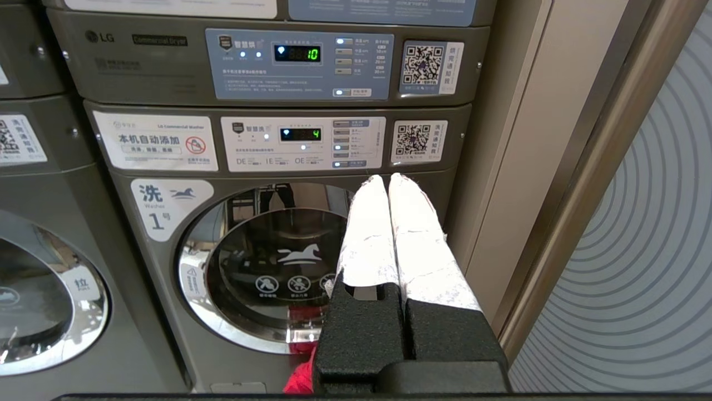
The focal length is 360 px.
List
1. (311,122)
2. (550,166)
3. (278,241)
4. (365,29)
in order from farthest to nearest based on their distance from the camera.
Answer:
(278,241), (550,166), (311,122), (365,29)

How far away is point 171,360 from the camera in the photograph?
3.383ft

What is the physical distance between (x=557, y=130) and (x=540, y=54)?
15.1 centimetres

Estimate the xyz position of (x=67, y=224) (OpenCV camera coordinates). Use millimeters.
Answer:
(-571, 45, 708)

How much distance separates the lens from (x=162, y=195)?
67.2cm

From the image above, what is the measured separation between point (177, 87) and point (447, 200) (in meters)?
0.557

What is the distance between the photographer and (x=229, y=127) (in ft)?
1.979

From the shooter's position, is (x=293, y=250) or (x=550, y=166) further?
(x=293, y=250)

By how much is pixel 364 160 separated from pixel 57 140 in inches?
21.09

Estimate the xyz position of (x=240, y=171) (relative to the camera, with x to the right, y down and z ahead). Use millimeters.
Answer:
(-210, -54, 652)

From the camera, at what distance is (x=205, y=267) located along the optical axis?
780mm

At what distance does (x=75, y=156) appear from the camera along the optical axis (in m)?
0.649

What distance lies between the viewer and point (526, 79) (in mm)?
605

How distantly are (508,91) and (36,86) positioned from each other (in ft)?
2.541

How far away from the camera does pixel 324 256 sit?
827 millimetres

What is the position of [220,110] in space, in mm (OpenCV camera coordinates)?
(-221, -147, 585)

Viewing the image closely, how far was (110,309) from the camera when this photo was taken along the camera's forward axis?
853mm

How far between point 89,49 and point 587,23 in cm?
75.0

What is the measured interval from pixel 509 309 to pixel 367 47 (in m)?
0.782

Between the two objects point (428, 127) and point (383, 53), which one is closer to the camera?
point (383, 53)

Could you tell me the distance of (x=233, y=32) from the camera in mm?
520

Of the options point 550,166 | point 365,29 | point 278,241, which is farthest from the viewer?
point 278,241

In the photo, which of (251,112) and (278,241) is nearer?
(251,112)
